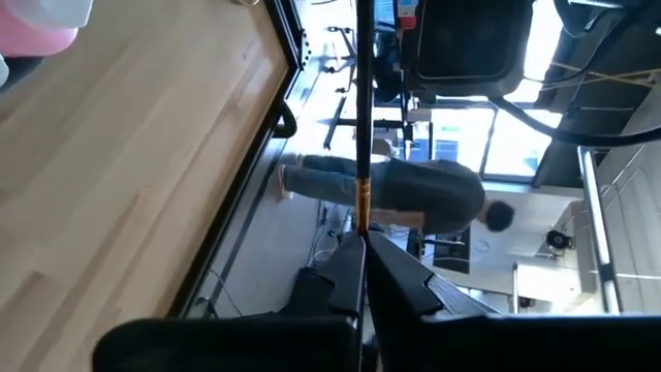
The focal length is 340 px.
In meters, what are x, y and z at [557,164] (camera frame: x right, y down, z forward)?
(2.934, -0.286, 4.438)

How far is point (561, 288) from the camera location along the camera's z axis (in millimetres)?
4365

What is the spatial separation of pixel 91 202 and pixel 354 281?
1.180 feet

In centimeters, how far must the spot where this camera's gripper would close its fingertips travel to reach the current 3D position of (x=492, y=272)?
517.1

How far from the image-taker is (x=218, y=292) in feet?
6.336

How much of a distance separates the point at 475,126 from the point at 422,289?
509.4cm

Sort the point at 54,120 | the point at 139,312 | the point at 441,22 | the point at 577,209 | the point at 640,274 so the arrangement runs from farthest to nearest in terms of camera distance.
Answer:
1. the point at 577,209
2. the point at 640,274
3. the point at 139,312
4. the point at 54,120
5. the point at 441,22

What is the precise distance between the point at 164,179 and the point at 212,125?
112 millimetres

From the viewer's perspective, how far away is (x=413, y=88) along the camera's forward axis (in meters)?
0.174

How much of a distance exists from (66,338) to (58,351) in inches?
0.47

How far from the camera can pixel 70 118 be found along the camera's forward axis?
305mm

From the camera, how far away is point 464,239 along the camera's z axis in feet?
11.083

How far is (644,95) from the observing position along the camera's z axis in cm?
343.6

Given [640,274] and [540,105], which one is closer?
[640,274]

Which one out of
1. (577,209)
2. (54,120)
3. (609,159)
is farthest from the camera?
(577,209)

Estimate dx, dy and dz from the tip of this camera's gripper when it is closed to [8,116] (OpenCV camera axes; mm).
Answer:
(-270, -74, 153)

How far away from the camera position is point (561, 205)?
466.8 centimetres

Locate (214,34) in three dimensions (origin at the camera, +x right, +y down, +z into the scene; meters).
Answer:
(-0.175, -0.215, 0.473)

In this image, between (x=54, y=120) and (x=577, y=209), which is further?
(x=577, y=209)

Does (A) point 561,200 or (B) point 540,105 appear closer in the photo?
(B) point 540,105

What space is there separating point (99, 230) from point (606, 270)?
338.0 centimetres

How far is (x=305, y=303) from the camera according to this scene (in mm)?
62

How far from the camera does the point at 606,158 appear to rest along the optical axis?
3965 mm

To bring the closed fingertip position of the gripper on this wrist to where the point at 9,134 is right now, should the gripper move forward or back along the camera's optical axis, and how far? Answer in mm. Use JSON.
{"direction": "forward", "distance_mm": 155}

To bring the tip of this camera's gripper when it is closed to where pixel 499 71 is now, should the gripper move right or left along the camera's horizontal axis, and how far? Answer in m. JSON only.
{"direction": "right", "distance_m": 0.064}

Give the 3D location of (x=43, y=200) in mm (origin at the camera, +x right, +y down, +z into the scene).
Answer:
(-257, 13, 290)

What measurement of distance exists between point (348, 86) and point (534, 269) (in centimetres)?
355.7
